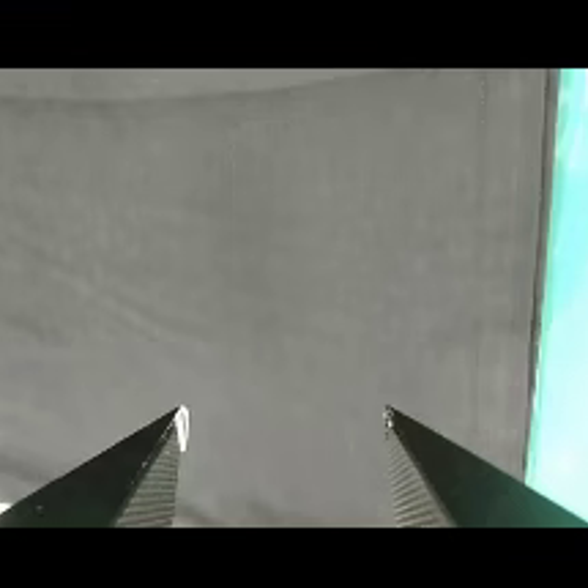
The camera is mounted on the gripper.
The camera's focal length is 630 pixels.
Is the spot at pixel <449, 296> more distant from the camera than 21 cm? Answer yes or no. Yes
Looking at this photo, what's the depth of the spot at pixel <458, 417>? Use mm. Depth: 295 mm.
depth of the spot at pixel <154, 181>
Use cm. Close to 30 cm.
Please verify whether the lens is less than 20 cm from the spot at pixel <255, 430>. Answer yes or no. No
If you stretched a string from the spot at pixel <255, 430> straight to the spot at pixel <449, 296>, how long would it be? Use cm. Looks like 12 cm.
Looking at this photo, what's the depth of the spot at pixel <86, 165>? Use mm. About 308 mm.
